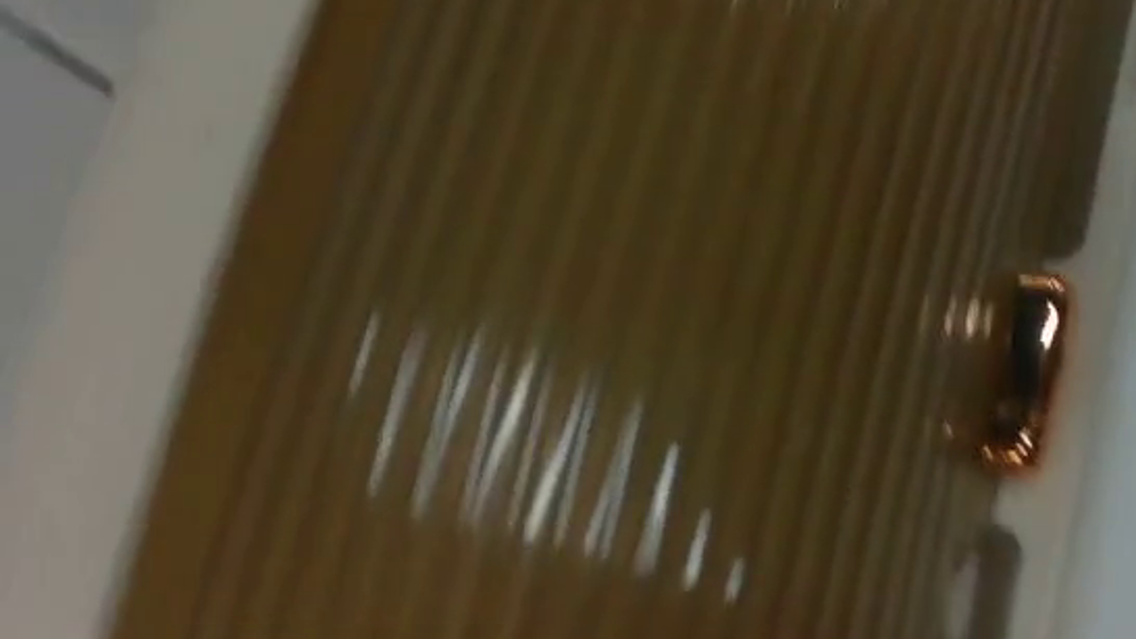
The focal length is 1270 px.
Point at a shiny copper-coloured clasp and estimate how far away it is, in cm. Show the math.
Position in the image: (1033, 315)
Endpoints: (1010, 474), (1039, 274)
Apparent size = sqrt((1039 - 1010)^2 + (474 - 274)^2) = 202 px
Physical size: about 4.5 cm
Depth = focal length * physical size / apparent size = 1270 * 4.5 / 202 = 28.3 cm
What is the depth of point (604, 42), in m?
0.262
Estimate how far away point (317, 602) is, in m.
0.233
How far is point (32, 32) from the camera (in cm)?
44.7
